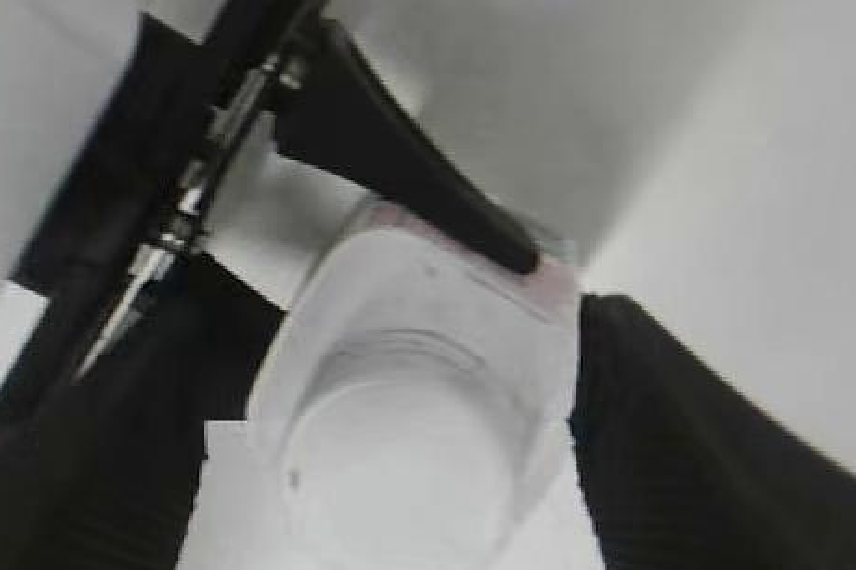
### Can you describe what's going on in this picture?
A white bottle with a round cap is seen up close between dark gripper fingers. A black mechanical part with metal pieces runs along the left, and a curved black arm reaches over to the bottle. The background is pale grey and white.

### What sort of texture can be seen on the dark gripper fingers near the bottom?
Fine ridges

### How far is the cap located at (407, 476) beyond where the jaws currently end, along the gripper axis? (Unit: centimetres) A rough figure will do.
1 centimeter

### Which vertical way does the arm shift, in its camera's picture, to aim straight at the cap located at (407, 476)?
down

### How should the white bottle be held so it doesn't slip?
Grip it firmly by its opposite sides.

